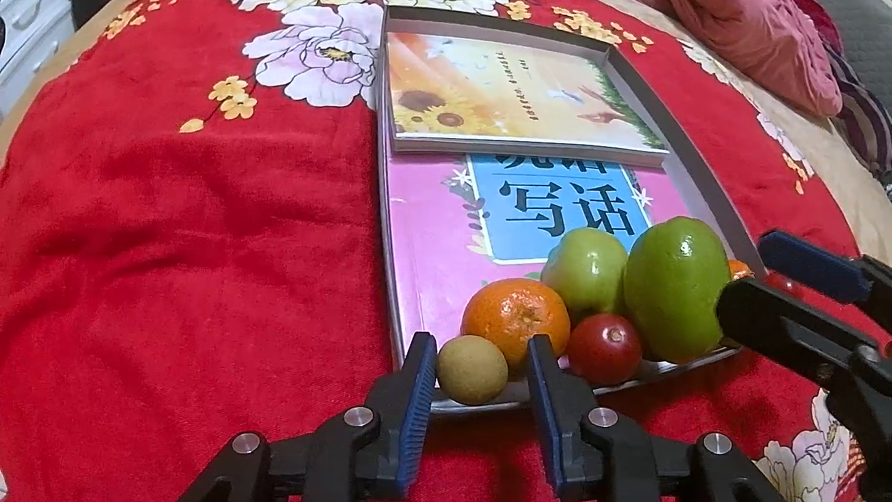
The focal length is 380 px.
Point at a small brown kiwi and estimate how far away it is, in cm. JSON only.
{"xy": [472, 369], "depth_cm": 11.1}
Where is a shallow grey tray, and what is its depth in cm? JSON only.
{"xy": [703, 169], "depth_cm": 24.7}
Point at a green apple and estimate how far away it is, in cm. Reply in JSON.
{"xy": [586, 271], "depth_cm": 14.8}
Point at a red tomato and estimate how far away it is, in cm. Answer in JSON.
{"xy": [604, 349], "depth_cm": 12.5}
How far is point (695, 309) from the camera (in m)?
0.113
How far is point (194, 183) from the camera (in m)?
0.157
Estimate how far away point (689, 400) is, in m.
0.169
